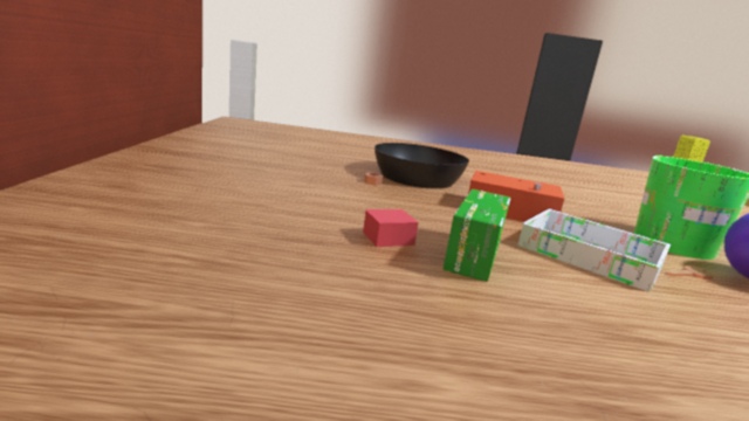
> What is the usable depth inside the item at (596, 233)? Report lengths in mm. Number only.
19
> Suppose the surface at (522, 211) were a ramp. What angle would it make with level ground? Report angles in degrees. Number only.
90
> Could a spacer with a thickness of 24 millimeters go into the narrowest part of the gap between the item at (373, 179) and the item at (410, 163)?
no
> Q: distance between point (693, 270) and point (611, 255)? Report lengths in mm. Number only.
98
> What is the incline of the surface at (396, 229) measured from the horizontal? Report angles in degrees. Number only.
90
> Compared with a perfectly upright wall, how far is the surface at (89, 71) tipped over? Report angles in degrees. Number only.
0
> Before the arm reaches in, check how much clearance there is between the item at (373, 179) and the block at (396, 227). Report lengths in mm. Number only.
145
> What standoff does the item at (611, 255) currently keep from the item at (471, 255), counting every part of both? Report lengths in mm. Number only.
18
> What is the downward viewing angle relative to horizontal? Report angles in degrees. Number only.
19
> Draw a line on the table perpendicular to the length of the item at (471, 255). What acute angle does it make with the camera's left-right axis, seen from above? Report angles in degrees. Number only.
18
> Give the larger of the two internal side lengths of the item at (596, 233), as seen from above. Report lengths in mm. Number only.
103
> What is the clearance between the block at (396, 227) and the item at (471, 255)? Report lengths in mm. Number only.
31
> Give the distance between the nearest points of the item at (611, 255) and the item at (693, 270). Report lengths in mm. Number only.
5
